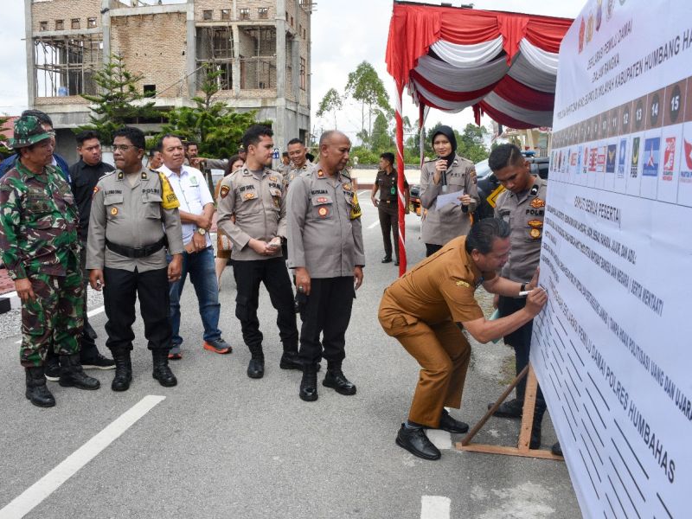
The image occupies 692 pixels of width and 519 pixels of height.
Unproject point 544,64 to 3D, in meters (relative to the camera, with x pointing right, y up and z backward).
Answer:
(2.40, 2.36, -7.63)

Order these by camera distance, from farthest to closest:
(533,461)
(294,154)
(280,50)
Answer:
(280,50) → (294,154) → (533,461)

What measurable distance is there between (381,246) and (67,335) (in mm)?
8357

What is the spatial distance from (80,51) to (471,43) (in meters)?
46.8

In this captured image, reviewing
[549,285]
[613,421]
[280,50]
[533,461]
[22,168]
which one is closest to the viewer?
[613,421]

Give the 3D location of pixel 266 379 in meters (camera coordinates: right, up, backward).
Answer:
(-0.63, -0.95, -5.04)

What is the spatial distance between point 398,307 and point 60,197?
2561 millimetres

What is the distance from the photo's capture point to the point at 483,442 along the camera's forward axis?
12.9ft

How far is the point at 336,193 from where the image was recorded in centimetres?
455

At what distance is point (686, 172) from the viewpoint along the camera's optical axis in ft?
4.30

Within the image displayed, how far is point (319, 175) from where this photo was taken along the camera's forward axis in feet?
14.8

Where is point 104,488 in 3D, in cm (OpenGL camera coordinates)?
(-126, -119, -331)

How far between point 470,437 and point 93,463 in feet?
7.13

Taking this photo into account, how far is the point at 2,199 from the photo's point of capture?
13.9 feet

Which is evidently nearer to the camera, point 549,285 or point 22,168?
point 549,285

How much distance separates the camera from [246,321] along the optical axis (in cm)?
509

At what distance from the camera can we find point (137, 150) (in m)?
4.66

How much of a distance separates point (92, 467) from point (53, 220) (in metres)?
1.80

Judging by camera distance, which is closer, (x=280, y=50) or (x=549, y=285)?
(x=549, y=285)

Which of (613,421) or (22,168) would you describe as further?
(22,168)

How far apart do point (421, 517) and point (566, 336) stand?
120 cm

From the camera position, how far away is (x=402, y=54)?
7.52 metres

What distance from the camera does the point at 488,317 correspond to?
692cm
